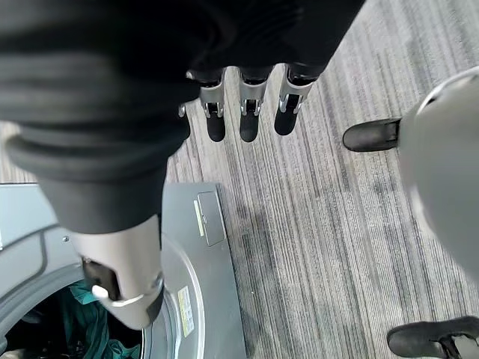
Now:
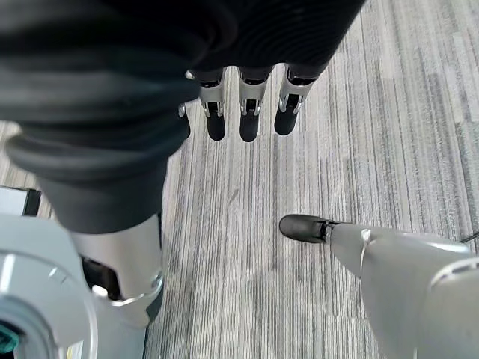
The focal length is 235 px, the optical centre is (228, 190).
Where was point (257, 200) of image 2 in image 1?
[310, 124]
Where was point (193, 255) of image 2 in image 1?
[257, 198]
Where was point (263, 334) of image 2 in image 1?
[349, 253]
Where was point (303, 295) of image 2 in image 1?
[386, 206]
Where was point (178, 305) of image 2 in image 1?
[256, 245]
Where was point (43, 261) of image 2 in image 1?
hidden
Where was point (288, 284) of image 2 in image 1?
[366, 200]
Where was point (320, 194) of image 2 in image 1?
[385, 92]
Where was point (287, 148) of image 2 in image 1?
hidden
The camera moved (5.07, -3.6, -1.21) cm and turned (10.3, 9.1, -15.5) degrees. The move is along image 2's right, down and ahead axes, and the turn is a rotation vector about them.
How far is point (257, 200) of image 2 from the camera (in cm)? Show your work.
Match in image 1: (310, 124)
Lens distortion: small
Without the rotation = (310, 124) rotated by (-10.3, -9.1, 15.5) degrees = (277, 187)
Shift in x = 277 - 257 = 20 px
Pixels from centre = 277 - 228 = 49 px
Depth = (focal length * move right - pixels from centre * move ahead) / shift = (235 * 5.07 - 49 * (-1.21)) / 20 = (1191.45 - (-59.29)) / 20 = 1250.74 / 20 = 62.5 cm
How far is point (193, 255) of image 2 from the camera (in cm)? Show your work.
Match in image 1: (257, 198)
Lens distortion: small
Without the rotation = (257, 198) rotated by (-10.3, -9.1, 15.5) degrees = (211, 243)
Shift in x = 211 - 193 = 18 px
Pixels from centre = 211 - 228 = -17 px
Depth = (focal length * move right - pixels from centre * move ahead) / shift = (235 * 5.07 - (-17) * (-1.21)) / 18 = (1191.45 - 20.57) / 18 = 1170.88 / 18 = 65.0 cm
